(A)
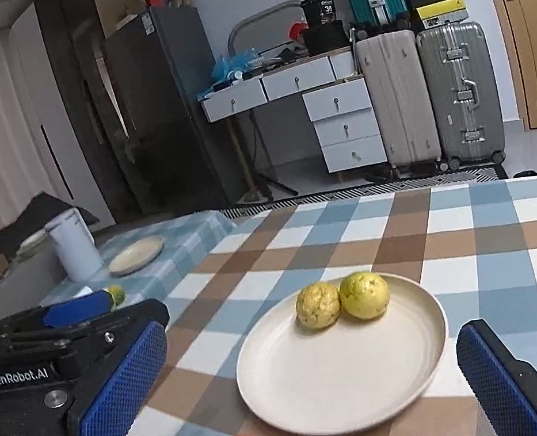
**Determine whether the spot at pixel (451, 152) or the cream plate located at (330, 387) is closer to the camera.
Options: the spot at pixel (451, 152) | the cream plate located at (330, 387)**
the cream plate located at (330, 387)

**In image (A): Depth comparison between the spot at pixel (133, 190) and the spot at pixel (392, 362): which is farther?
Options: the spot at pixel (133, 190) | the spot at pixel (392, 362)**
the spot at pixel (133, 190)

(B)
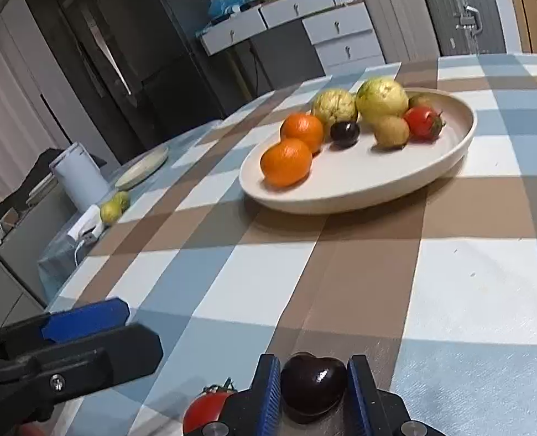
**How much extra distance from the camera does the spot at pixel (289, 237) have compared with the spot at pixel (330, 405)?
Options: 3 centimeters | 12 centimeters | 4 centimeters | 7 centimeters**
12 centimeters

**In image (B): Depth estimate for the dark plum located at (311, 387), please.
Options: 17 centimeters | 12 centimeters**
12 centimeters

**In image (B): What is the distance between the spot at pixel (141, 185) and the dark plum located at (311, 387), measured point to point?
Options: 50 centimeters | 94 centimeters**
94 centimeters

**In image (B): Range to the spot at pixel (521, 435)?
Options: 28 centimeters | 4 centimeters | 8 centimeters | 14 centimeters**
8 centimeters

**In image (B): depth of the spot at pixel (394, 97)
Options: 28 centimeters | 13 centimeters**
28 centimeters

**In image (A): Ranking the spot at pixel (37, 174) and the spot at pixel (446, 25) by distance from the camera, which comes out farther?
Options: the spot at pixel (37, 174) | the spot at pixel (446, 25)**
the spot at pixel (37, 174)

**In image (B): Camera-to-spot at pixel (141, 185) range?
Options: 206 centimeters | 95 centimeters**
95 centimeters

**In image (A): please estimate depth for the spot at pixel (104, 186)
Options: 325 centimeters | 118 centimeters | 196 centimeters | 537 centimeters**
325 centimeters

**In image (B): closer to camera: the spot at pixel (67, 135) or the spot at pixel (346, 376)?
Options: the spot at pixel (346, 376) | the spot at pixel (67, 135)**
the spot at pixel (346, 376)

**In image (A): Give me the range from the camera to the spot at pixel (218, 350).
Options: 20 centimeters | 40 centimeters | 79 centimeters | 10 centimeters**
40 centimeters

